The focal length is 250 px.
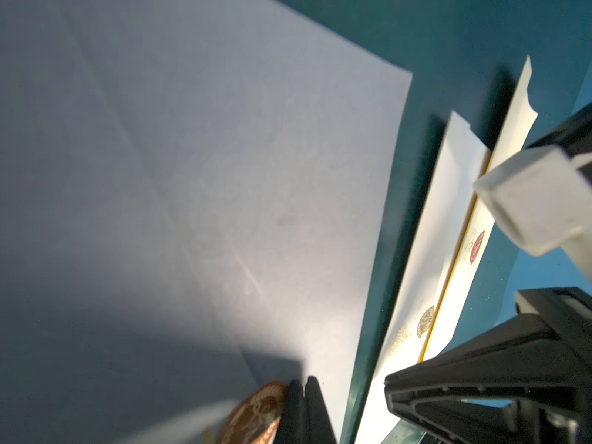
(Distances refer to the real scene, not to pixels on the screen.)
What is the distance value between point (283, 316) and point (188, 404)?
0.106ft

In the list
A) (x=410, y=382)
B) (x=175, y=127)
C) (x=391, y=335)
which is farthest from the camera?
(x=391, y=335)

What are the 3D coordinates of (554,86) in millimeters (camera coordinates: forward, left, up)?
(234, -244, 119)

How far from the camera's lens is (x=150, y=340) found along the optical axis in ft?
0.172

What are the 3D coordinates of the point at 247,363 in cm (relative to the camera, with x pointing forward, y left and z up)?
(7.2, 1.4, -4.0)

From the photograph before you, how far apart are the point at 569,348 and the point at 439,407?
0.061 m

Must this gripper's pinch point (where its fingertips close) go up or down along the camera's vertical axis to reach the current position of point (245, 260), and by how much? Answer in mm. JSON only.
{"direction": "up", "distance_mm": 47}

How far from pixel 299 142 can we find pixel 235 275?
0.115ft

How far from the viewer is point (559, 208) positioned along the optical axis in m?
0.072

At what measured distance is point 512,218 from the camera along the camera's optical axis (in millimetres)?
78

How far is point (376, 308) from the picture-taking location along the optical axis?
117 mm

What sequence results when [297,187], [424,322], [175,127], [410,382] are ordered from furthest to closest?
[424,322] → [410,382] → [297,187] → [175,127]

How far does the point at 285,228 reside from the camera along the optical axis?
0.068m

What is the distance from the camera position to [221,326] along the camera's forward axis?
63 millimetres

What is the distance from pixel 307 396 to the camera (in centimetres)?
7.8

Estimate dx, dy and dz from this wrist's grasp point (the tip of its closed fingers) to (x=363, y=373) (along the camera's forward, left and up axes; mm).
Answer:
(37, -33, -20)

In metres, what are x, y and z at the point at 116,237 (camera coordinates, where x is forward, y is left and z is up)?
(0.044, 0.031, -0.003)

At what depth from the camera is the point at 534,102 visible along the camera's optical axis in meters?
0.203

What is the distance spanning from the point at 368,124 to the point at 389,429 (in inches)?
8.82

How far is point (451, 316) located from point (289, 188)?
0.770 feet

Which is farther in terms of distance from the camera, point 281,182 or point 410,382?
point 410,382

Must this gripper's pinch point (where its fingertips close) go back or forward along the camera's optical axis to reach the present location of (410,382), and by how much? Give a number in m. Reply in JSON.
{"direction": "forward", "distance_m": 0.024}

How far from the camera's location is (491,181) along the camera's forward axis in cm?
8.6

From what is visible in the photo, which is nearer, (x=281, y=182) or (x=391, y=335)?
(x=281, y=182)

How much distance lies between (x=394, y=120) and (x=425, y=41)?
2.6 cm

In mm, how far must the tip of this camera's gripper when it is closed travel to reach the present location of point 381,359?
66
